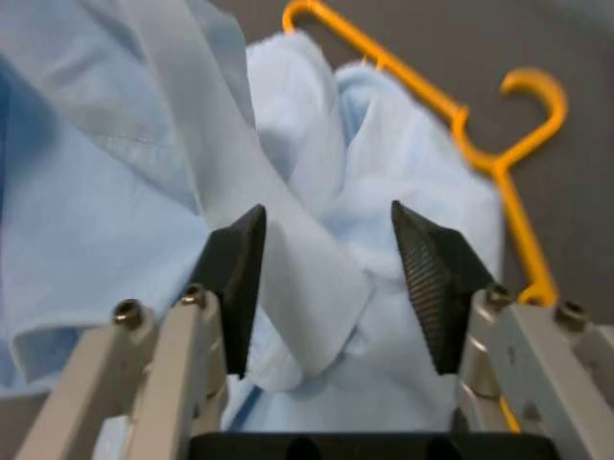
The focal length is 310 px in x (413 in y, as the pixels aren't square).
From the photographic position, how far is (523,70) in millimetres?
328

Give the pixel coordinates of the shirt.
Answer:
[288,249]

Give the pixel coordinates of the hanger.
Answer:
(501, 166)

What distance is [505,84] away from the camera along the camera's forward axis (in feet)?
1.033

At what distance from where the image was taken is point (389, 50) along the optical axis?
1.131 feet

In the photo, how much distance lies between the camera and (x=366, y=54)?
333 mm
